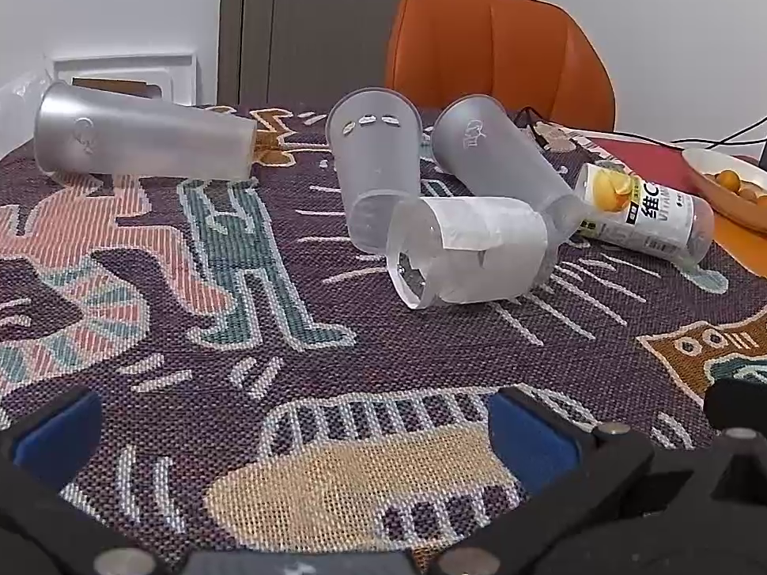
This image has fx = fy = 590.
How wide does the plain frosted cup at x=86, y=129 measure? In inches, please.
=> ~2.6in.
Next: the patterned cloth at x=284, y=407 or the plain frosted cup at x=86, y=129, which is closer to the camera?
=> The patterned cloth.
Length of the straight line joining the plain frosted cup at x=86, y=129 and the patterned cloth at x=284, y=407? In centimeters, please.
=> ~29.8cm.
